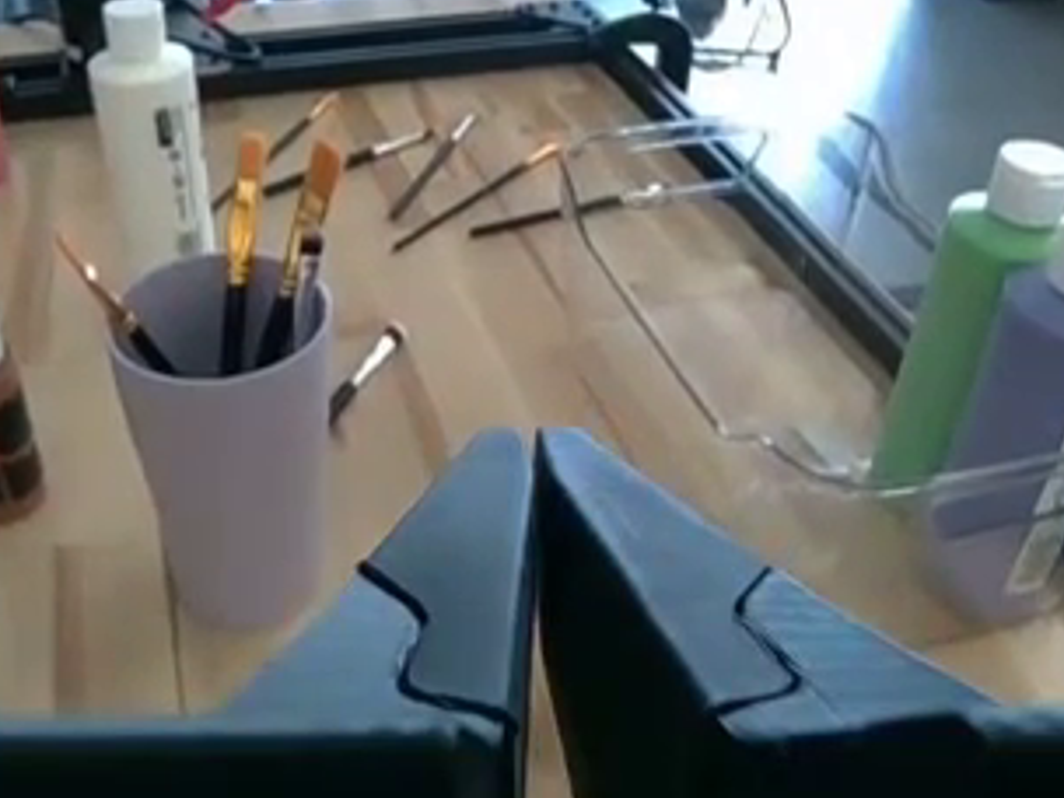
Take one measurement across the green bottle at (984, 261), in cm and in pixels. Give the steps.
True span ≈ 15.2 cm
Edges: (885, 486), (1038, 140)
Apparent span = √((1038 - 885)² + (486 - 140)²) = 378 px
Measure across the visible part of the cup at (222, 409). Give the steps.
True span ≈ 14.1 cm
Edges: (222, 257), (222, 624)
Apparent span = 624 - 257 = 367 px
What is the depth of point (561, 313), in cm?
61.0
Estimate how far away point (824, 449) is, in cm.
52.4
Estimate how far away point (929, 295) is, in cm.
43.9
